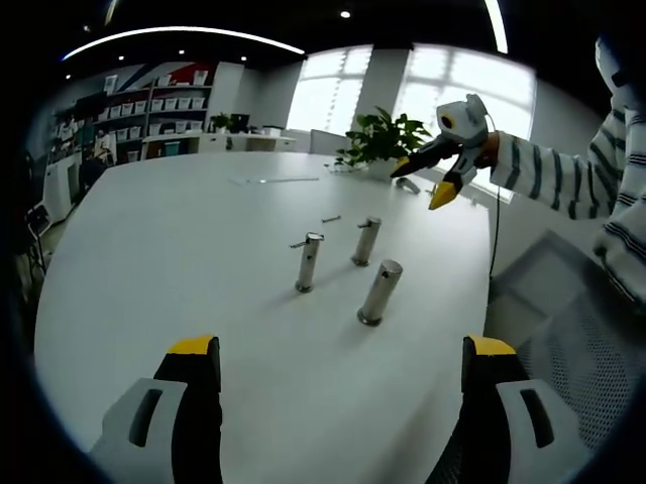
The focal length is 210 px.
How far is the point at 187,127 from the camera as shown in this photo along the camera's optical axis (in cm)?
328.8

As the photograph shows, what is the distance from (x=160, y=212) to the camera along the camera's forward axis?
27.8 cm

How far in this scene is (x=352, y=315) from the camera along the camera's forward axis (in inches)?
8.07

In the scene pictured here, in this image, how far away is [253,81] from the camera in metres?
3.97

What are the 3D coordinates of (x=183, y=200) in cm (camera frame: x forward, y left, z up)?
(33.6, 30.3, 9.4)

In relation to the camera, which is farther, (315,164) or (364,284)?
(315,164)

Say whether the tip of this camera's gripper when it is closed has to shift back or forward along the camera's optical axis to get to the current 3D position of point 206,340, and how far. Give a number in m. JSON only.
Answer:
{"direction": "back", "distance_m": 0.029}

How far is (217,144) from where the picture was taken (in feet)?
7.44

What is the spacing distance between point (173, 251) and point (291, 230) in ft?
0.59

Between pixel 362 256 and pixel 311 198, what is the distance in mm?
264

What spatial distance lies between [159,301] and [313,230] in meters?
0.25

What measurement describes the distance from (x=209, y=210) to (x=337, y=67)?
12.978 ft

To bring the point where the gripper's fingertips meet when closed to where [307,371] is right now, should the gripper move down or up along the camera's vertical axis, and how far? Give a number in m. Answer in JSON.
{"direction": "down", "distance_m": 0.035}

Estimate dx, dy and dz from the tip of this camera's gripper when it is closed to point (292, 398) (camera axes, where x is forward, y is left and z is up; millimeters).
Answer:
(3, 34, -45)

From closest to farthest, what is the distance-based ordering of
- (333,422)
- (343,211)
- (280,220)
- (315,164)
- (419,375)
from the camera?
1. (333,422)
2. (419,375)
3. (280,220)
4. (343,211)
5. (315,164)

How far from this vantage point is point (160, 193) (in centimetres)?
34.2

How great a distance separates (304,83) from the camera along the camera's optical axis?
3.34m

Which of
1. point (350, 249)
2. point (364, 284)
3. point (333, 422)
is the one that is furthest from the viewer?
point (350, 249)

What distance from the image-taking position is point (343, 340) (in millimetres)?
175

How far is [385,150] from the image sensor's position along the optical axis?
885mm

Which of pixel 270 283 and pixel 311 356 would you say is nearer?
pixel 311 356

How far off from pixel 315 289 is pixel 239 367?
0.12 metres

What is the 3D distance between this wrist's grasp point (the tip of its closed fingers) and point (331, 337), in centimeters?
6.4

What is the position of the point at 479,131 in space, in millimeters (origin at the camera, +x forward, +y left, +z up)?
(230, -210, 171)

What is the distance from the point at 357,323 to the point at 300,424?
112mm

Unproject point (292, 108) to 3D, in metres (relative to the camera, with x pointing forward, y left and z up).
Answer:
(3.690, 0.932, 2.878)

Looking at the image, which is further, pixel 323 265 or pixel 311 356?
pixel 323 265
